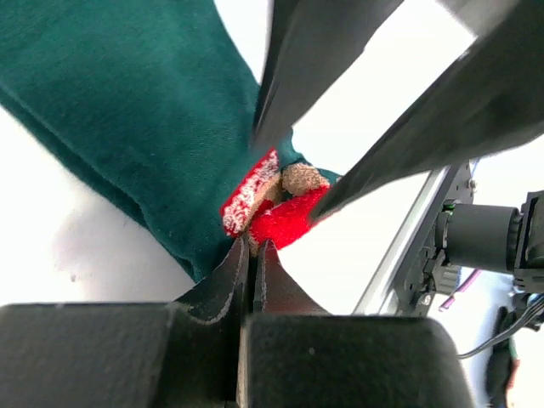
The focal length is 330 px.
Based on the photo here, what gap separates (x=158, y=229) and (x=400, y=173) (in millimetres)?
87

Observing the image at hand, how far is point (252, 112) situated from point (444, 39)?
297mm

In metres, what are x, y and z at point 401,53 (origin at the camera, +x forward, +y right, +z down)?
(0.272, 0.108, -0.126)

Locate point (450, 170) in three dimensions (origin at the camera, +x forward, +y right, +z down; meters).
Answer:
(0.358, 0.195, -0.039)

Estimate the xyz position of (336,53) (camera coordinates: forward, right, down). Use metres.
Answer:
(0.109, 0.022, -0.050)

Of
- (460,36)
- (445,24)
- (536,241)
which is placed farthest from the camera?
(460,36)

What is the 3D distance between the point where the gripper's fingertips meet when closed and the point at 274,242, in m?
0.009

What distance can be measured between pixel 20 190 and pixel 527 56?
0.415 feet

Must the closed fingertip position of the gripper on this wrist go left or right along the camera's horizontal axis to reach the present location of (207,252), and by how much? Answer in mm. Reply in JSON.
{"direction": "left", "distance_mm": 20}

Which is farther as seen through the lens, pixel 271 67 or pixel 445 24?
pixel 445 24

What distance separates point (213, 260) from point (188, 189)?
3.1cm

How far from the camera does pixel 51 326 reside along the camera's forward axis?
3.2 cm

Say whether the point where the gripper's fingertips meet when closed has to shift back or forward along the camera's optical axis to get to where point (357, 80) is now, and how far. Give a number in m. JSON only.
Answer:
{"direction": "forward", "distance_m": 0.077}

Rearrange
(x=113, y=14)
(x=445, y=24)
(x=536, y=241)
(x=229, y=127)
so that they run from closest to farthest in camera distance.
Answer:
(x=113, y=14) < (x=229, y=127) < (x=536, y=241) < (x=445, y=24)

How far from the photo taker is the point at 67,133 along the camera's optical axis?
0.105 metres

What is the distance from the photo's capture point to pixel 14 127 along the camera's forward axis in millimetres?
97

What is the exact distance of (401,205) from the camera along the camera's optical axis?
0.289m

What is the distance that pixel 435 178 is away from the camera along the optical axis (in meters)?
0.333

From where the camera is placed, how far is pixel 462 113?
6.4 cm

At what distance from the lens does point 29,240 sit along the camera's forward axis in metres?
0.101

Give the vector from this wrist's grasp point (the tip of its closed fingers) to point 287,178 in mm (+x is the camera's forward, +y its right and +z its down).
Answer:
(9, 14, -31)

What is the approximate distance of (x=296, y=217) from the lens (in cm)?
14.7

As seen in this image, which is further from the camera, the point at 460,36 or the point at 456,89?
the point at 460,36

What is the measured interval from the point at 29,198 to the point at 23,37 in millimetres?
47

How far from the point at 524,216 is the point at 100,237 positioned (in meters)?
0.329

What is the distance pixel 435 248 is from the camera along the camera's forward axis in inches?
12.60

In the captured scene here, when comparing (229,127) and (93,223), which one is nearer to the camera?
(93,223)
